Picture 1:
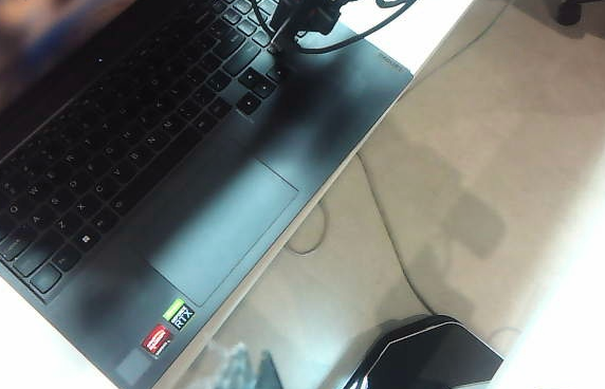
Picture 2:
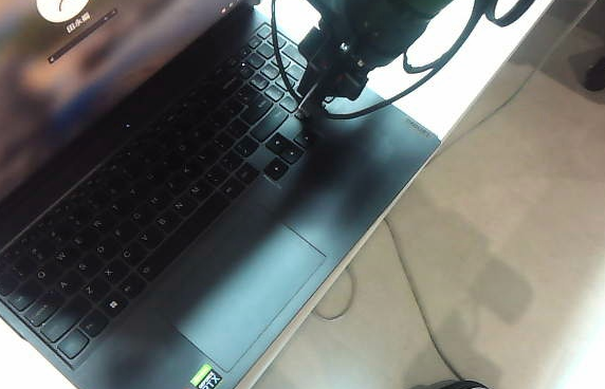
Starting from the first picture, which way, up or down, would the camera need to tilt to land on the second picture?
up
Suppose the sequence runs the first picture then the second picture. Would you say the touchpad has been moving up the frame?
no
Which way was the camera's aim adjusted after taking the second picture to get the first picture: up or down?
down
